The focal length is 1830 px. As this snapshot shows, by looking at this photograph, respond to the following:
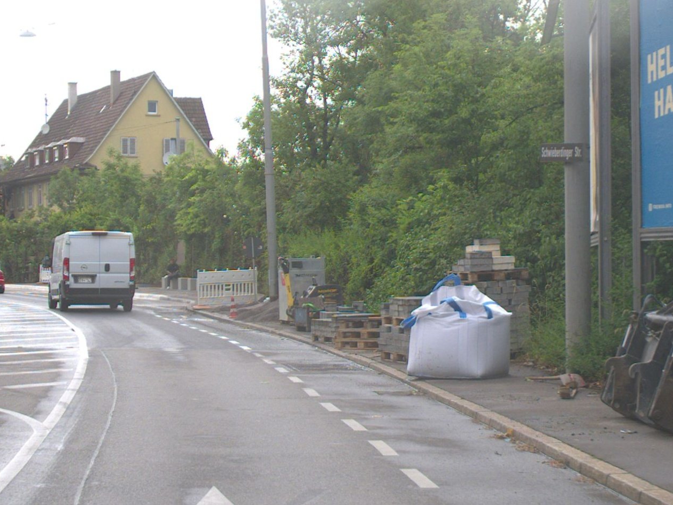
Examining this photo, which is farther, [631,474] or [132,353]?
[132,353]

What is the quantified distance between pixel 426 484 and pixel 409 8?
38.5 meters

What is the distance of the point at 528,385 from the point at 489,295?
194cm

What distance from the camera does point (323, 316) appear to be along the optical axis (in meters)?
35.0

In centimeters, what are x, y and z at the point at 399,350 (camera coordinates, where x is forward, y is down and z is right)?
(2483, 131, 86)

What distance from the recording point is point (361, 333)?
94.3 ft

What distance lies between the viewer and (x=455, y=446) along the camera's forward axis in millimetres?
14612

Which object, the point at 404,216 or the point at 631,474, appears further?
the point at 404,216

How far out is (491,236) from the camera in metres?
27.7

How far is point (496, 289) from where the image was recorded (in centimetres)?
2422

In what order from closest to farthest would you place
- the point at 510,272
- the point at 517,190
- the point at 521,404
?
the point at 521,404 < the point at 510,272 < the point at 517,190

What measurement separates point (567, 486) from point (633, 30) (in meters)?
10.5

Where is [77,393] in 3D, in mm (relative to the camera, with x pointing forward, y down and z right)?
(19740, 1518, -2803)

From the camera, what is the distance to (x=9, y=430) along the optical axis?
15651mm

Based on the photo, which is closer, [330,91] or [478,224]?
[478,224]

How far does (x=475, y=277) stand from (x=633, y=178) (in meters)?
3.38

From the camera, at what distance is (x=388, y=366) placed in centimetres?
2423

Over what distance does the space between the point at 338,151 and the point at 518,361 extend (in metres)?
43.8

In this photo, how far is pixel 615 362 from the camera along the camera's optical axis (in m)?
19.1

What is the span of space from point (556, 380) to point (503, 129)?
32.7 feet

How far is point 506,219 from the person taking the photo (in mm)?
27360

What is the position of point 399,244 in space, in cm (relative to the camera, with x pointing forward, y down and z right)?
(3680, -16, 127)

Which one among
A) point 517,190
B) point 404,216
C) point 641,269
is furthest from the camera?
point 404,216
